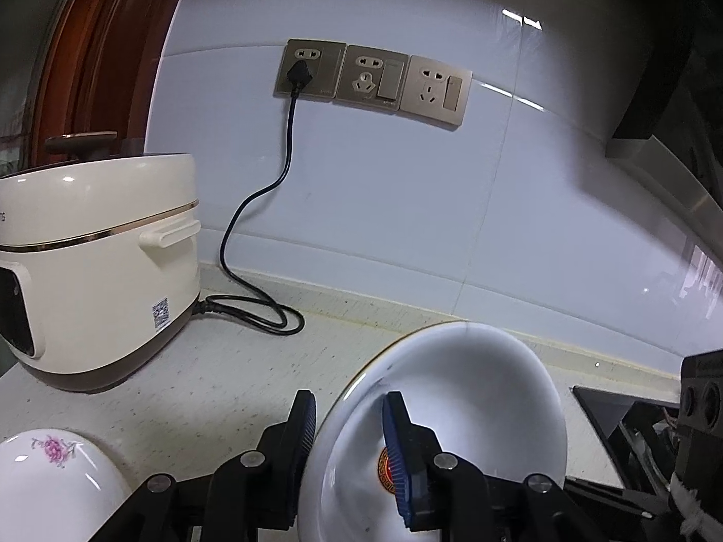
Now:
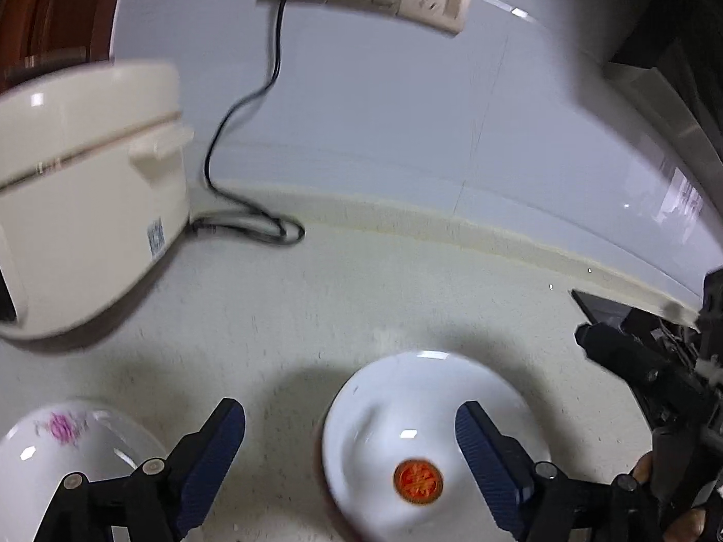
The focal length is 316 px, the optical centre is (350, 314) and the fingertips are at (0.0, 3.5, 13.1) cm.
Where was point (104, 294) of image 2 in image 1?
[110, 355]
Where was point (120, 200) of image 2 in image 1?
[130, 278]
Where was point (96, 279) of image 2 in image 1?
[103, 341]
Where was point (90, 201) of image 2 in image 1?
[104, 275]
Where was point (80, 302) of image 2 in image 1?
[88, 356]
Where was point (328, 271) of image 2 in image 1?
[319, 363]
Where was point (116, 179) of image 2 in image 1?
[127, 259]
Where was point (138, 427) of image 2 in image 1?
[113, 467]
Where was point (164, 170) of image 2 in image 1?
[172, 255]
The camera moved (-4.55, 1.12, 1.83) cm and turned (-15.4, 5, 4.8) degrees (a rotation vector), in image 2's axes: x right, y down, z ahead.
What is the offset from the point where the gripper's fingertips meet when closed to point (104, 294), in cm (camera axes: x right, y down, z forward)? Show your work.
Match in image 1: (110, 355)
Lens distortion: too large to triangulate
Depth ≈ 17.9 cm
Right of the camera ≈ -18.0 cm
Down from the camera ≈ -1.5 cm
From the fingertips = (right, down, depth) - fingertips = (-18.0, -1.5, 17.9) - (0.0, 3.5, 13.1) = (-18.0, -5.0, 4.8) cm
If I closed now, would that point be between the fingertips? no
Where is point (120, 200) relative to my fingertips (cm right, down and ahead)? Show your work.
Match in image 1: (130, 278)
Lens distortion: significant, but it mostly cancels in the depth
Without the rotation = (130, 278) rotated by (15.4, -5, -4.8) degrees = (63, 204)
Shift in x = 63 - 120 = -57 px
Pixels from centre = 63 - 350 = -287 px
Depth = (focal length * move right - pixels from centre * move ahead) / shift = (316 * (-4.55) - (-287) * 1.83) / (-57) = (-1437.8 - (-525.21)) / (-57) = -912.59 / (-57) = 16.0 cm
Right of the camera ≈ -15.4 cm
Down from the camera ≈ -7.7 cm
From the fingertips = (right, down, depth) - fingertips = (-15.4, -7.7, 16.0) - (0.0, 3.5, 13.1) = (-15.4, -11.2, 2.9) cm
If I closed now, would that point be between the fingertips? no
